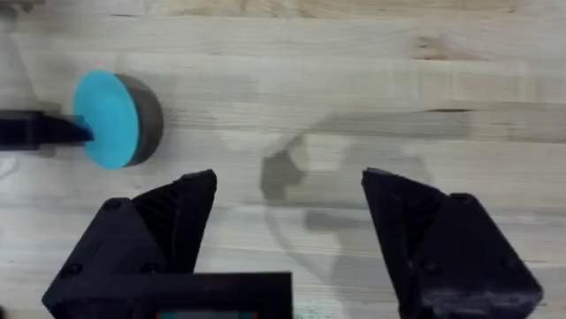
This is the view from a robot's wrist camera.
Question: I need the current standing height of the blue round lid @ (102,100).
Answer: about 2 centimeters

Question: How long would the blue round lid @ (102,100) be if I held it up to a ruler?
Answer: about 12 centimeters

